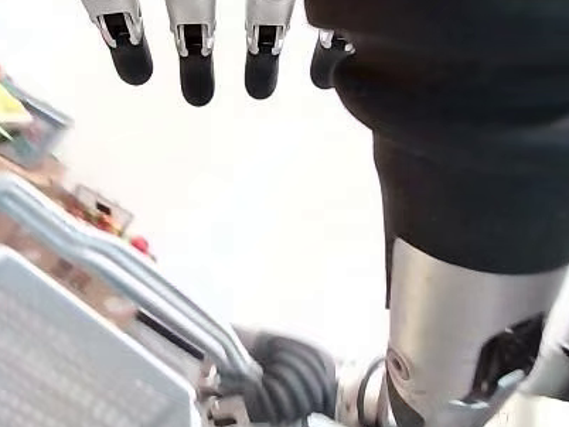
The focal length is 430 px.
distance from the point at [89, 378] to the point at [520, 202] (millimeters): 409
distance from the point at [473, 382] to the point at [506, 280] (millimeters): 49
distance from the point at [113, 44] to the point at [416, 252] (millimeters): 131
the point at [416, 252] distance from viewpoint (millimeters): 107
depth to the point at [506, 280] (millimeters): 101
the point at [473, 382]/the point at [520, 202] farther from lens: point at [473, 382]
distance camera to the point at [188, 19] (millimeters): 161
